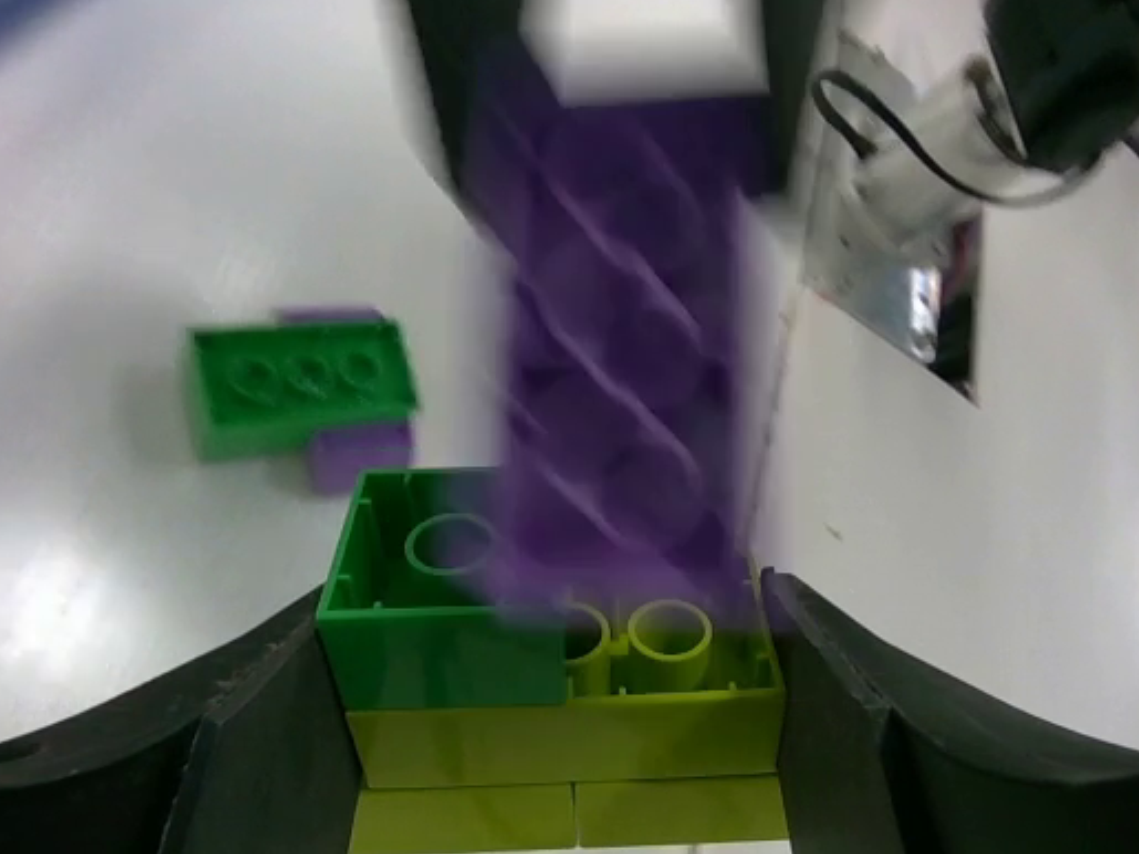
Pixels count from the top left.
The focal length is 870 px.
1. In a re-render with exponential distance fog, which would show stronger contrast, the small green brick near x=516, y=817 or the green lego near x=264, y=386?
the small green brick
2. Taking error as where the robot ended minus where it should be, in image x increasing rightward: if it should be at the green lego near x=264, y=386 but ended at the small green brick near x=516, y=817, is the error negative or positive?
positive
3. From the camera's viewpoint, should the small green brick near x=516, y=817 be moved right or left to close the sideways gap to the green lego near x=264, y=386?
left
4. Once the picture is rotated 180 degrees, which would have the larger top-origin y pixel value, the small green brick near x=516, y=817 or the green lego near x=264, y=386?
the green lego
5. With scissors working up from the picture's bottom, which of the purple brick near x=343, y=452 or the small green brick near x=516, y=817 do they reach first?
the small green brick
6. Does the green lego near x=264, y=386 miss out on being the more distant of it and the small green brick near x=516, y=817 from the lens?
no
